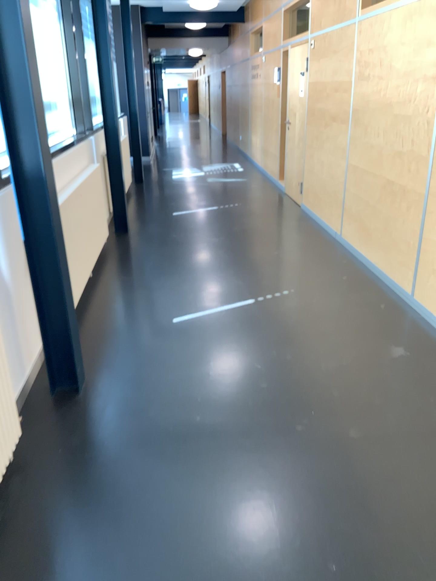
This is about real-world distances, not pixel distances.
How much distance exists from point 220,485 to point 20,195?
1.59 meters

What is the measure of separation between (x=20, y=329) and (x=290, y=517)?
5.32 feet

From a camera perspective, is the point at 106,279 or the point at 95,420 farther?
the point at 106,279

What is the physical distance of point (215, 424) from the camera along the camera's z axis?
2404mm

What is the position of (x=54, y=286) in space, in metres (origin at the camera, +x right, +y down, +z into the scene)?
(-0.81, 0.01, 2.42)

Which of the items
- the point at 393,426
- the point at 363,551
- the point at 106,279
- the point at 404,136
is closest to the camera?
the point at 363,551

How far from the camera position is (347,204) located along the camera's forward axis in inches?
188

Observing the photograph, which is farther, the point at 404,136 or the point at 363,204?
the point at 363,204

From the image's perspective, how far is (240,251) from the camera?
197 inches

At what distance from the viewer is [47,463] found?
2.17m

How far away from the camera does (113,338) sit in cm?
325

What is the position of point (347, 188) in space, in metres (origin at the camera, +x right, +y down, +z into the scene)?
(1.27, -0.93, 4.73)

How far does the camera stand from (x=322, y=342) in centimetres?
317

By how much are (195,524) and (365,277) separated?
2.97 m

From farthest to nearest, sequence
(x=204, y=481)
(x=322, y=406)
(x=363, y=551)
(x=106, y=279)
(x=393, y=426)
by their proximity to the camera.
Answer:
(x=106, y=279), (x=322, y=406), (x=393, y=426), (x=204, y=481), (x=363, y=551)

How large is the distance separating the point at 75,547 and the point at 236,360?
1.44 meters

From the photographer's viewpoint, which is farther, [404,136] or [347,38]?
[347,38]

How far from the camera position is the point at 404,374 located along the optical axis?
9.13 feet

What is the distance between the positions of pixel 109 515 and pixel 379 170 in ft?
10.8

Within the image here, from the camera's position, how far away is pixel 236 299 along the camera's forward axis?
3834mm

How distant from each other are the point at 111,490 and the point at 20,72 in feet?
5.96

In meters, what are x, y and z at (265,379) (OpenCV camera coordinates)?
(0.28, 0.54, 2.77)

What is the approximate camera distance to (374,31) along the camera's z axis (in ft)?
12.9
